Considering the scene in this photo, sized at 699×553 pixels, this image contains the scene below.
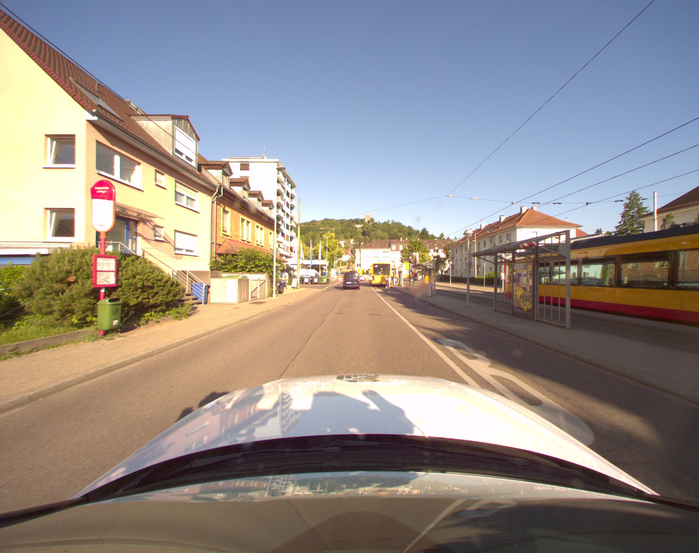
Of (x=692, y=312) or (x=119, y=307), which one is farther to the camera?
(x=692, y=312)

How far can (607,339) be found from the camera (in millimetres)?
6023

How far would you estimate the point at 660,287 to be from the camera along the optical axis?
896cm

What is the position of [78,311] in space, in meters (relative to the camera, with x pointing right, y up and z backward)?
(-6.14, -0.80, -5.82)

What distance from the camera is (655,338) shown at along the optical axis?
21.9 feet

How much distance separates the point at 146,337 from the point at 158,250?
9.09m

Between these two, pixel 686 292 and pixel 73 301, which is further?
pixel 686 292

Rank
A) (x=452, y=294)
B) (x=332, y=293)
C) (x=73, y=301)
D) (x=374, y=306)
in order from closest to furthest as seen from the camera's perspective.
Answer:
1. (x=73, y=301)
2. (x=374, y=306)
3. (x=452, y=294)
4. (x=332, y=293)

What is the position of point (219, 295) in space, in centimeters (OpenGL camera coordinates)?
(-677, -104, -1317)

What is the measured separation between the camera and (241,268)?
17.7m

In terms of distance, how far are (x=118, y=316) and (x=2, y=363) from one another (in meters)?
1.89

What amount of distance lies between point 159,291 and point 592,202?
19060mm

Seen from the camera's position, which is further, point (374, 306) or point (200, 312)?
point (374, 306)

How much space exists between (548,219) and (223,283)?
177 ft

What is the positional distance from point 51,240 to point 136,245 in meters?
2.62

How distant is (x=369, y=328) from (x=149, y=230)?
12.3 m

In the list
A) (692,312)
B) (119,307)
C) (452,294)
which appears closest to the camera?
(119,307)

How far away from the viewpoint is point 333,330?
7552mm

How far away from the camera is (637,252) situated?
9761mm

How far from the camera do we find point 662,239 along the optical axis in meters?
9.01

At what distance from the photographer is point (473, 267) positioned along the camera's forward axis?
206 ft

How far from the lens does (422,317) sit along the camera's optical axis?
10.0 metres

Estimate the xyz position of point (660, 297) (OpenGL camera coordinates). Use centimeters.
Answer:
(1048, -78, -895)
